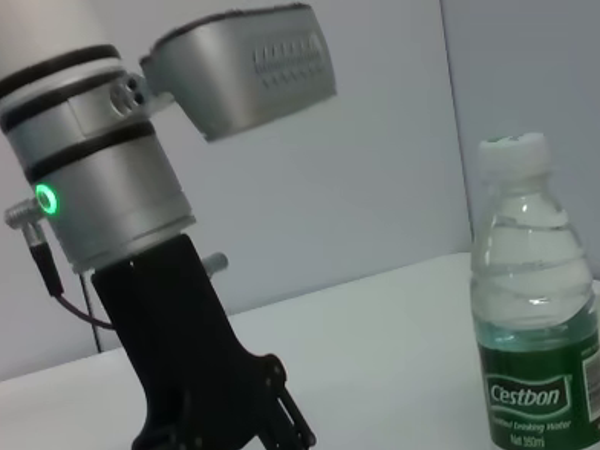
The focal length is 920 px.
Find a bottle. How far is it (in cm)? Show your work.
Location: (533, 308)
Edges: (474, 327), (594, 313)
Size in the image = √((594 - 474)² + (327 - 313)²) = 121 px
Physical size ≈ 5.7 cm
Distance = focal length × physical size / size in the image = 920 × 5.7 / 121 = 43.3 cm
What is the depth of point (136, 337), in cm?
38.5
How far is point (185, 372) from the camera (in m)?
0.386
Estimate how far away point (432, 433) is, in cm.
55.5
